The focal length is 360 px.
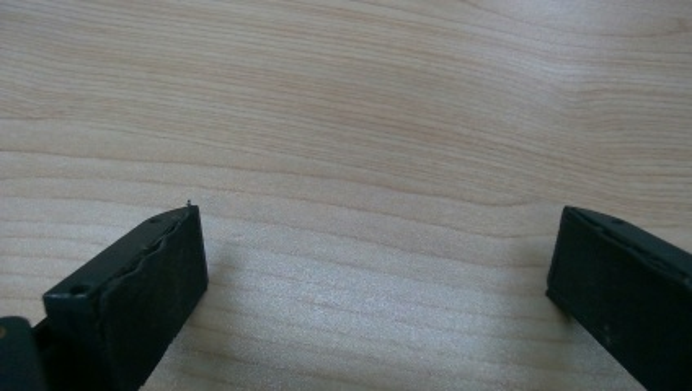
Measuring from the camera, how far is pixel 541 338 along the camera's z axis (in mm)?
89

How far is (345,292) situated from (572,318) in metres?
0.059

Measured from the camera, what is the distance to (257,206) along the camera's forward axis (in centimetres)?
10.7

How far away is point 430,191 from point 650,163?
0.073 m

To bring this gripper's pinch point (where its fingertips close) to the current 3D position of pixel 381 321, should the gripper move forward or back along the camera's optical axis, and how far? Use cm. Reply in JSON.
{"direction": "back", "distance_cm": 2.1}

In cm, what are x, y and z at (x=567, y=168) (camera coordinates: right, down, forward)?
(7.1, -0.8, 11.2)

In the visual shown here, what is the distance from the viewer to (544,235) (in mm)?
102

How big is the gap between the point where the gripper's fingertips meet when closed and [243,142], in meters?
0.049

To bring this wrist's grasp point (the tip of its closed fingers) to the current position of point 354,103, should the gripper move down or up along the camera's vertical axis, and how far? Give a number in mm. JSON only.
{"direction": "up", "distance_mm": 39}

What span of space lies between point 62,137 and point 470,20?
0.158m

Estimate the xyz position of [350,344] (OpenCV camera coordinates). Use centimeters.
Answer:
(0.1, 3.8, 8.9)

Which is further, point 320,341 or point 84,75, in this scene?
point 84,75

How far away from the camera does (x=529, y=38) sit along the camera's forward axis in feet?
0.459

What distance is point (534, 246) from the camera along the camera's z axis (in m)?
0.101

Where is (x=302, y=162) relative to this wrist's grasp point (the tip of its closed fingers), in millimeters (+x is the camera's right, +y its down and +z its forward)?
(-22, -17, 1)

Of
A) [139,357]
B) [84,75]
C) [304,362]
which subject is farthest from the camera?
[84,75]

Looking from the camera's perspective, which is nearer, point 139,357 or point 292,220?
point 139,357

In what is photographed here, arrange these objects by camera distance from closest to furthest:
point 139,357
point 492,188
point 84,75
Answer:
point 139,357 < point 492,188 < point 84,75

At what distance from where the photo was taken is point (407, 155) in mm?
115

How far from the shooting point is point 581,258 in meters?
0.075

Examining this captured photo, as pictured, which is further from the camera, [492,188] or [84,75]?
[84,75]

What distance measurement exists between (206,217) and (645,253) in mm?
104

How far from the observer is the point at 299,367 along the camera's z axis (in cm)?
8.7

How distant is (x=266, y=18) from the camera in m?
0.145

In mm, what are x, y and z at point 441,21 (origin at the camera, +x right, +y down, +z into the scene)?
(39, -71, 144)

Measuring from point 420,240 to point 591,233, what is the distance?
42mm

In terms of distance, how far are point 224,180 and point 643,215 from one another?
127mm
